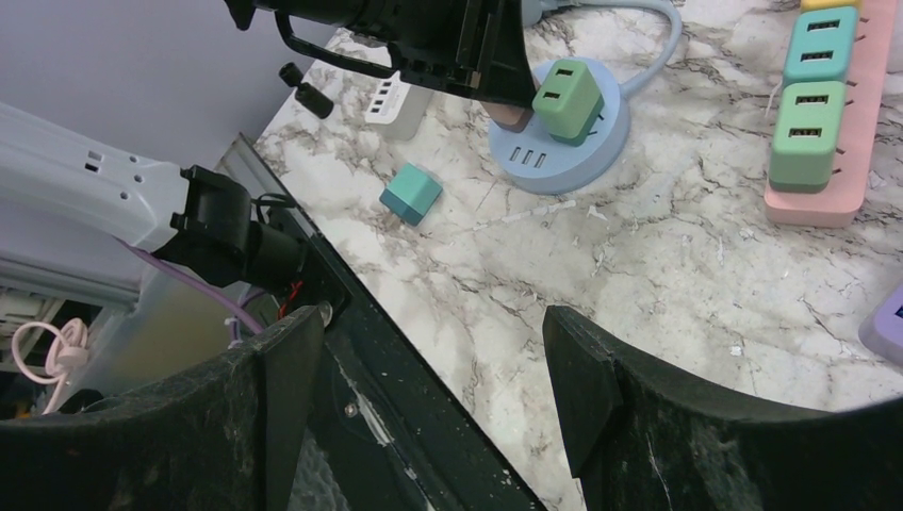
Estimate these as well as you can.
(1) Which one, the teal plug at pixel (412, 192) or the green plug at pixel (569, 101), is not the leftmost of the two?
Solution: the green plug
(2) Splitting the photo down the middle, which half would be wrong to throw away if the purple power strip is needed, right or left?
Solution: right
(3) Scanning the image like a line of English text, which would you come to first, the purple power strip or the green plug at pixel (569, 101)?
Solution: the green plug
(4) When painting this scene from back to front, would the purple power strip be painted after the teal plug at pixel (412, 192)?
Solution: yes
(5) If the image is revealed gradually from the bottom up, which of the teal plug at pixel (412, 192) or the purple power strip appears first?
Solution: the purple power strip
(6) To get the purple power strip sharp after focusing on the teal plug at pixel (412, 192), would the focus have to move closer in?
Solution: yes
